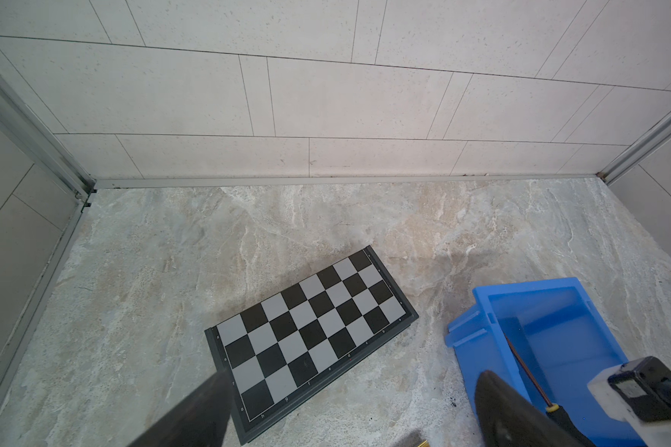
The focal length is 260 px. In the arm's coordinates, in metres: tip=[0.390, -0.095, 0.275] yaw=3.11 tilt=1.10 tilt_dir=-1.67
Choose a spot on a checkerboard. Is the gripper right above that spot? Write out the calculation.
Checkerboard: pixel (285, 346)
Where the gripper would land: (322, 418)
Offset right in the picture ~ -0.051 m
Offset up in the picture ~ 0.066 m
Picture right, in the arm's axes = (cos(yaw), sin(yaw)) = (cos(3.11), sin(3.11)) = (-1.000, 0.032)
Picture up, in the arm's axes = (-sin(yaw), cos(yaw)) = (-0.032, -1.000)
Move = offset right * picture right + offset up * picture up = -0.051 * (-1.000, 0.032) + 0.066 * (-0.032, -1.000) = (0.049, -0.068) m
New position = tip + move = (0.390, -0.095) + (0.049, -0.068) = (0.439, -0.163) m
Distance to move = sqrt(0.049**2 + (-0.068)**2) = 0.084 m
Lined up (within 0.02 m)? 0.084 >= 0.02, so no
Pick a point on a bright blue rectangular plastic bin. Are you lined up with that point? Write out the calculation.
Bright blue rectangular plastic bin: pixel (546, 314)
Where the gripper would land: (322, 418)
Offset right in the picture ~ 0.309 m
Offset up in the picture ~ 0.112 m
Picture right, in the arm's axes = (cos(yaw), sin(yaw)) = (cos(3.11), sin(3.11)) = (-1.000, 0.032)
Picture up, in the arm's axes = (-sin(yaw), cos(yaw)) = (-0.032, -1.000)
Move = offset right * picture right + offset up * picture up = 0.309 * (-1.000, 0.032) + 0.112 * (-0.032, -1.000) = (-0.313, -0.102) m
New position = tip + move = (0.390, -0.095) + (-0.313, -0.102) = (0.077, -0.197) m
Distance to move = sqrt((-0.313)**2 + (-0.102)**2) = 0.329 m
Lined up (within 0.02 m)? 0.329 >= 0.02, so no
